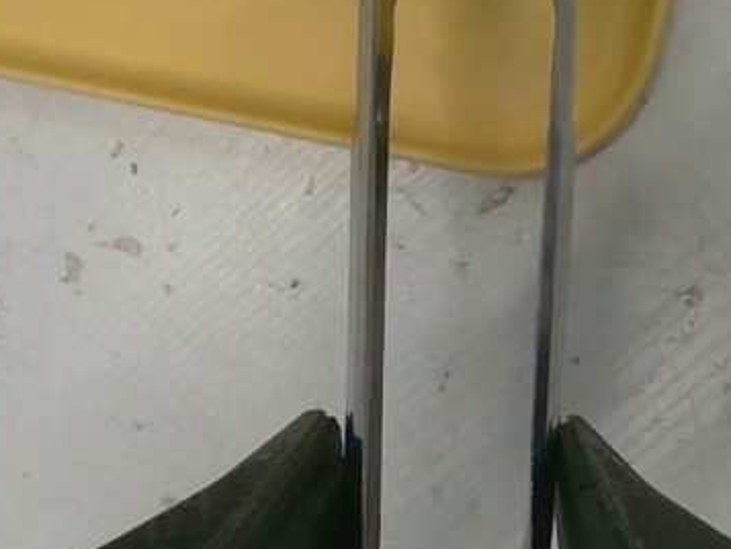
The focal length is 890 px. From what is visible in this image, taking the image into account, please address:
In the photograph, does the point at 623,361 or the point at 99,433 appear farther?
the point at 99,433

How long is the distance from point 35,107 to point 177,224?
4.7 centimetres

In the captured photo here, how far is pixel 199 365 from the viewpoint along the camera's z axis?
242mm

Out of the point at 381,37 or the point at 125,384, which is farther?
the point at 125,384

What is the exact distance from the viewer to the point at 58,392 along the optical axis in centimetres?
25.2

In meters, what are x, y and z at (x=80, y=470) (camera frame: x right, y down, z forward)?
(-0.078, 0.055, 0.254)

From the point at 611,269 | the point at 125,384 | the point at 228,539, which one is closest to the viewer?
the point at 228,539

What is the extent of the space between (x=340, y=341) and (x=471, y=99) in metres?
0.070

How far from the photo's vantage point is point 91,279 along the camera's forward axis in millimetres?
245

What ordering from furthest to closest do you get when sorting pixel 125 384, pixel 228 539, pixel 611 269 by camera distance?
pixel 125 384, pixel 611 269, pixel 228 539

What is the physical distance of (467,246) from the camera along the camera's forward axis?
8.77 inches

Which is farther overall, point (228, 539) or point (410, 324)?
point (410, 324)

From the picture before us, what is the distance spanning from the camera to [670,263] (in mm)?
213

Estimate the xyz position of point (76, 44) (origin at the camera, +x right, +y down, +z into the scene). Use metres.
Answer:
(-0.071, -0.057, 0.235)

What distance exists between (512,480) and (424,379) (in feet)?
0.116

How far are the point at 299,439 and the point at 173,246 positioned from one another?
0.124 metres

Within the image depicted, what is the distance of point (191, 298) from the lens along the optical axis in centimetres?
24.0

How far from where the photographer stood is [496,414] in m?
0.227

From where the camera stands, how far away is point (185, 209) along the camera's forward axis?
0.237m

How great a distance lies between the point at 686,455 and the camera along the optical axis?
21.8 centimetres

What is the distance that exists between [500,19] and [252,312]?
97 millimetres

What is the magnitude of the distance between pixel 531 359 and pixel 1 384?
0.145m

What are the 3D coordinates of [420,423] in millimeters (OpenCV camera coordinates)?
(15, 39, 232)
